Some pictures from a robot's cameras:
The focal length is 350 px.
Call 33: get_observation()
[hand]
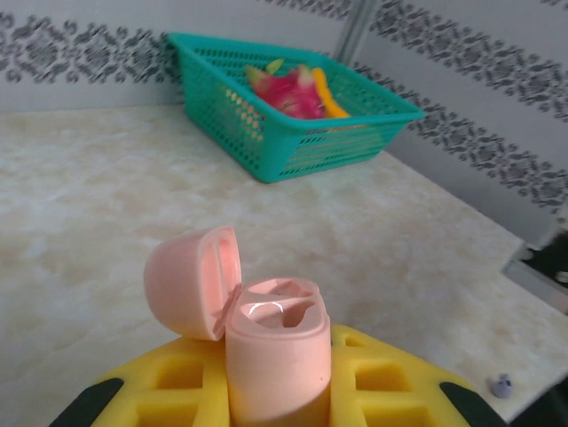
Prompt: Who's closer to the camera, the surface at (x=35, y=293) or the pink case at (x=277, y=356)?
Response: pink case at (x=277, y=356)

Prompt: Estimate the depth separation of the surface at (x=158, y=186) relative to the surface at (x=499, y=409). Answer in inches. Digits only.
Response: 3.4

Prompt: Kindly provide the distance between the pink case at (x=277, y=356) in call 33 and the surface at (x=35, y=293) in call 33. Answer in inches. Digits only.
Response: 9.8

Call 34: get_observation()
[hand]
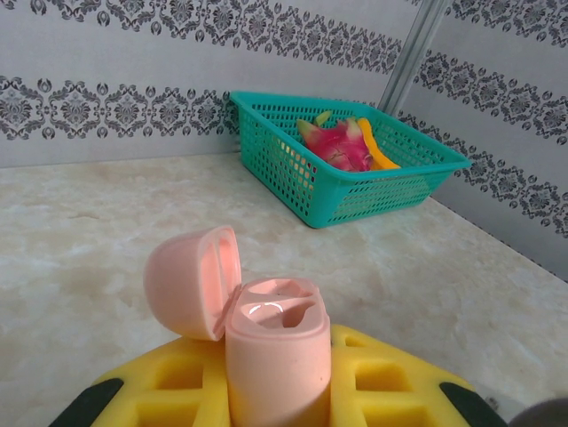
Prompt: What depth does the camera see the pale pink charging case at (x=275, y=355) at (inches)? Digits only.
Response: 2.3

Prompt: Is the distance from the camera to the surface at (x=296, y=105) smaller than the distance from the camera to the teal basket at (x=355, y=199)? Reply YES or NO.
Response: NO.

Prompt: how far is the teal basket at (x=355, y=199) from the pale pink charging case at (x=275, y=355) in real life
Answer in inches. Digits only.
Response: 16.3

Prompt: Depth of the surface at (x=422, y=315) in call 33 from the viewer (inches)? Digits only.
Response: 13.7

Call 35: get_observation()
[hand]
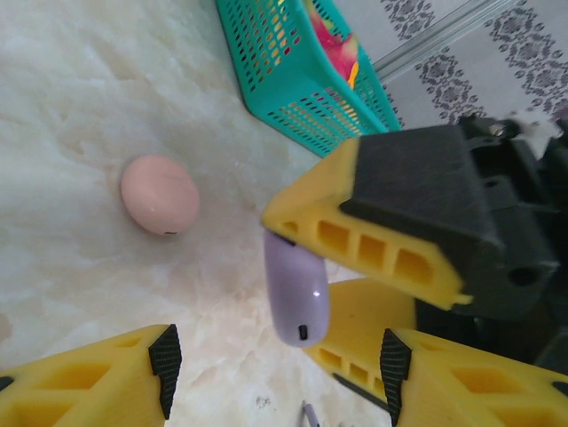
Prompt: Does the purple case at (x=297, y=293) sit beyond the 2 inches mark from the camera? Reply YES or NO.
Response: YES.

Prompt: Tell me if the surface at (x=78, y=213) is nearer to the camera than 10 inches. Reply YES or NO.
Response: YES.

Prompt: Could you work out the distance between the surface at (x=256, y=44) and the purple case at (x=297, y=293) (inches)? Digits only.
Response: 13.0

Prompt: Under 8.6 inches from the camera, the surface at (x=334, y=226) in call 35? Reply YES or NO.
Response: YES.

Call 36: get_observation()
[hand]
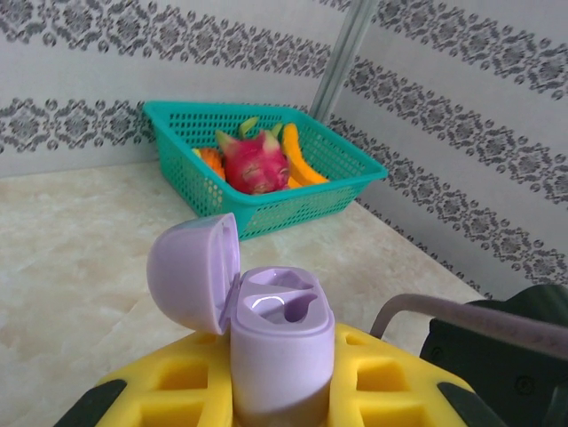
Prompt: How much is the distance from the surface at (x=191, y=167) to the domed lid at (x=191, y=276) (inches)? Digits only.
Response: 16.3

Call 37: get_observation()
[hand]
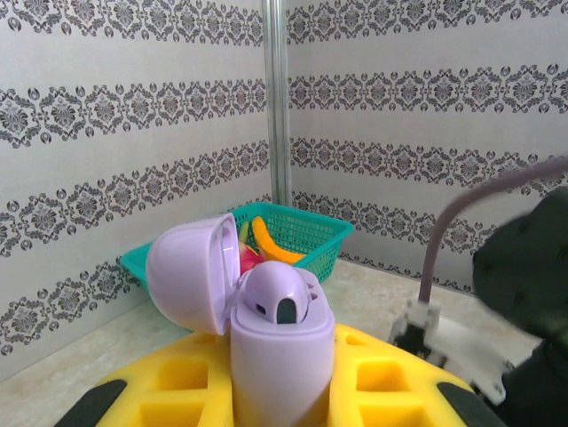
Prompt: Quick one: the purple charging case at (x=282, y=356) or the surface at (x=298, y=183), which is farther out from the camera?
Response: surface at (x=298, y=183)

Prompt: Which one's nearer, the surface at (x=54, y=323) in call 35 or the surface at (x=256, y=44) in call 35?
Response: surface at (x=54, y=323) in call 35

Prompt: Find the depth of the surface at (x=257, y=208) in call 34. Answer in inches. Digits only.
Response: 18.8

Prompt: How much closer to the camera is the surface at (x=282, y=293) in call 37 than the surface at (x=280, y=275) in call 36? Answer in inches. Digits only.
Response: 1.0

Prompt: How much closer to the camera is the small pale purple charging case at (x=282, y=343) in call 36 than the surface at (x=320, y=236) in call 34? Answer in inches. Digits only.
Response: 16.0

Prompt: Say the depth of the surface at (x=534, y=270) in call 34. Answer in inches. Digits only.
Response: 21.9

